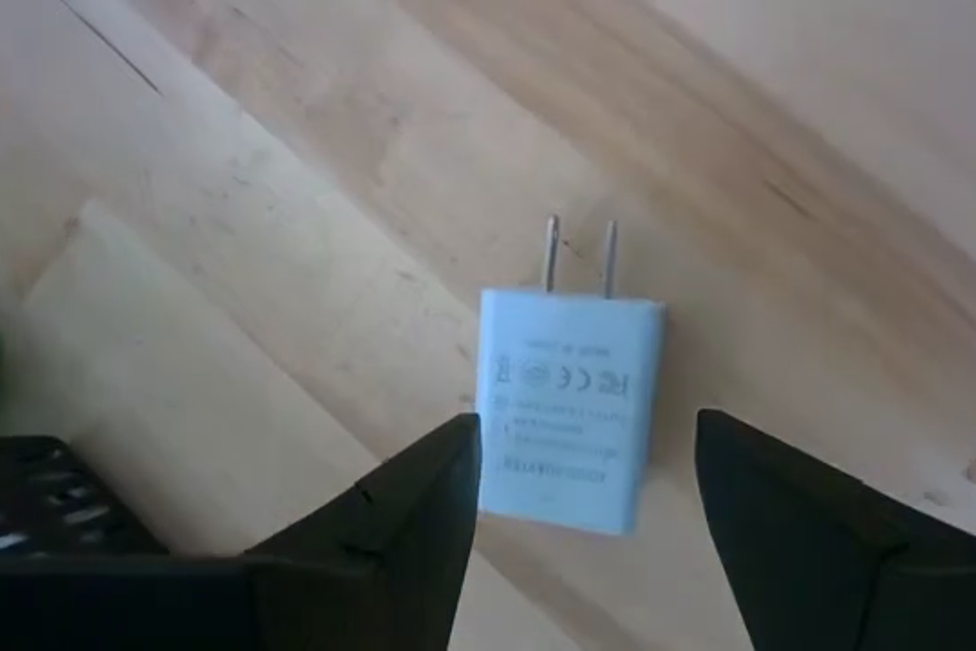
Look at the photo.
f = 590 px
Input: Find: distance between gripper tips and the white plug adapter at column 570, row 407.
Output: 8 mm
